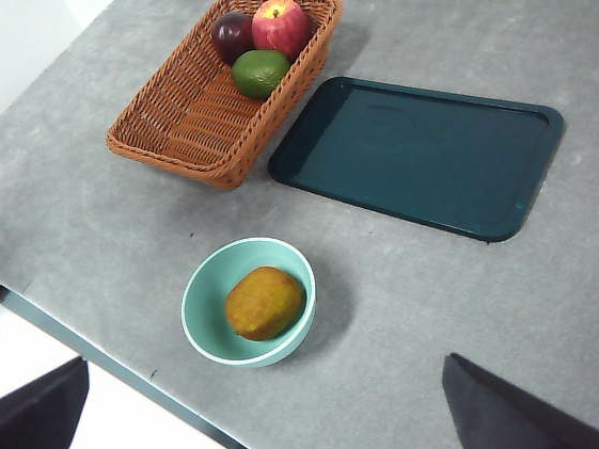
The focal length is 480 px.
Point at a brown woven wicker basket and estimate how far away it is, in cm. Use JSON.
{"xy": [189, 125], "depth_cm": 62.0}
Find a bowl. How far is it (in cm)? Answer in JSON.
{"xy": [210, 335], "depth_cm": 42.5}
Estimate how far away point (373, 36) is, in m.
0.614
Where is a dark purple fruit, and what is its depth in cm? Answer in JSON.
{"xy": [232, 29], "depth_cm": 59.7}
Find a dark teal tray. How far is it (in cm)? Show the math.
Pixel: (453, 162)
Edge pixels: (301, 115), (541, 180)
Size in the image = sqrt((541 - 301)^2 + (180 - 115)^2) = 249 px
Actual size: about 26.6 cm
Distance = focal length * actual size / size in the image = 480 * 26.6 / 249 = 51.3 cm
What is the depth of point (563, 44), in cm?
51.4
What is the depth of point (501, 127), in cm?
48.0
